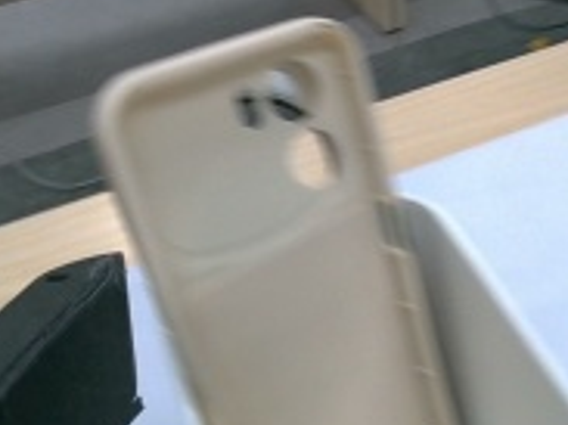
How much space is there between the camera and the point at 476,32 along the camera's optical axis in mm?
1743

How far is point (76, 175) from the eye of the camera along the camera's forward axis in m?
1.57

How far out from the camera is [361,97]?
0.682ft

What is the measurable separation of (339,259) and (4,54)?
2070 mm

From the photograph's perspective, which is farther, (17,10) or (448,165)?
(17,10)

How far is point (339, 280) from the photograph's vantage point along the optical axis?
217 mm

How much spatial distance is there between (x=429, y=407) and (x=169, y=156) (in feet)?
0.45

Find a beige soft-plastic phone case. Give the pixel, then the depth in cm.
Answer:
(290, 321), 20.8 cm

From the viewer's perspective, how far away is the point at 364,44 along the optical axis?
1.77 meters

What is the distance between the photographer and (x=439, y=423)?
0.798 feet

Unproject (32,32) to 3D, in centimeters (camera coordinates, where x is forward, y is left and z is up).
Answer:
(212.9, 75.7, 54.5)

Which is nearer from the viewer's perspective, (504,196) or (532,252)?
(532,252)

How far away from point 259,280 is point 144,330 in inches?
5.74

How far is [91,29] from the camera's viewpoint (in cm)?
209.1

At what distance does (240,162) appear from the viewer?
0.634 feet

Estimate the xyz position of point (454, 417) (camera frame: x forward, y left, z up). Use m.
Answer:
(0.244, -0.064, -0.077)

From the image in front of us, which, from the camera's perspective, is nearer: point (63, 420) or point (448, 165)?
point (63, 420)

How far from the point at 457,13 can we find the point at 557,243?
163.4 cm
